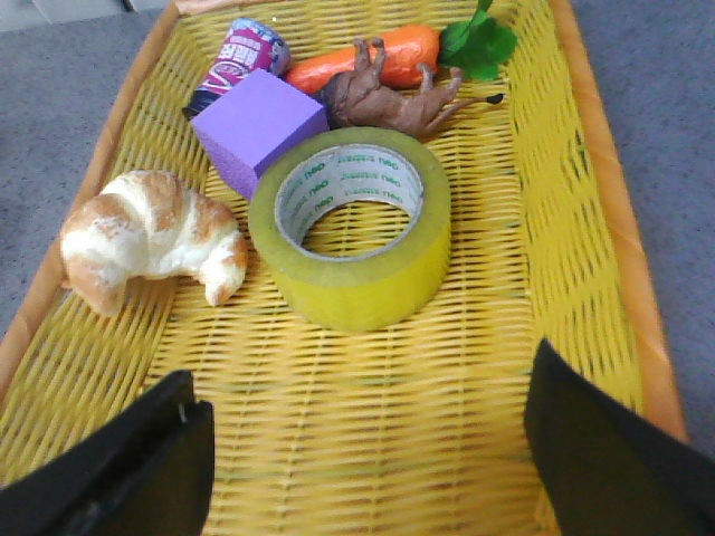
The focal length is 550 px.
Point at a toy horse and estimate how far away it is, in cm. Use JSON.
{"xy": [385, 99], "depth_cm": 35.9}
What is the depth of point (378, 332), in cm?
30.4
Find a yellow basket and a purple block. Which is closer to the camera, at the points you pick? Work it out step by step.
Yellow basket: at (581, 280), depth: about 25.4 cm
Purple block: at (258, 125), depth: about 32.5 cm
Comparison: 25.4 < 32.5
Closer: yellow basket
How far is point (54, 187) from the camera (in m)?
0.423
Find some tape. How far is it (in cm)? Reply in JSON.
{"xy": [352, 229], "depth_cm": 35.2}
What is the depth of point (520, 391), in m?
0.268
